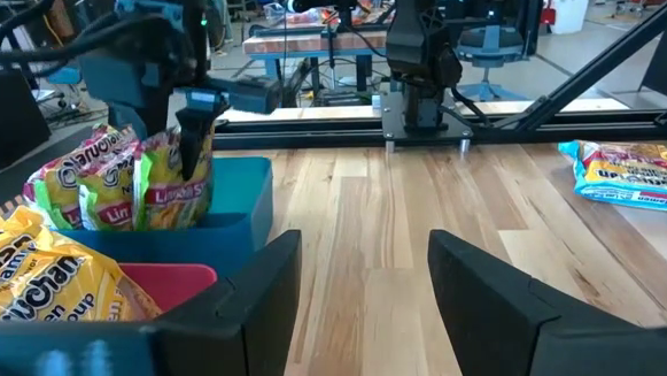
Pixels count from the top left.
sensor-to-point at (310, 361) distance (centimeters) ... 26
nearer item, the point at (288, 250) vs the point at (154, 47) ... point at (288, 250)
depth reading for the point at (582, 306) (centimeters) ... 6
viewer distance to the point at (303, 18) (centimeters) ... 159
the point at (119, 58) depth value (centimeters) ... 24
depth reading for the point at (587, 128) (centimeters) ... 52
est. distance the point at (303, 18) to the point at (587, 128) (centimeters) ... 134
